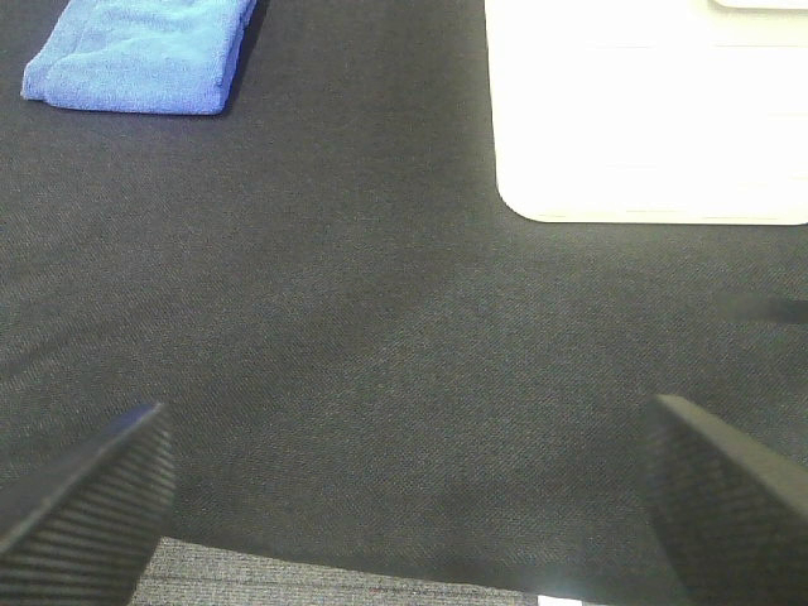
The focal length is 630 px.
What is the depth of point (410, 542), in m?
0.313
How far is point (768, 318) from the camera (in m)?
0.376
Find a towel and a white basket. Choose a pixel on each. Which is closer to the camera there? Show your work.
Towel: pixel (140, 57), depth ~ 50.4 cm
White basket: pixel (631, 126), depth ~ 43.9 cm
Comparison: 43.9 < 50.4
Closer to the camera: white basket
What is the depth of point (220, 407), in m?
0.355
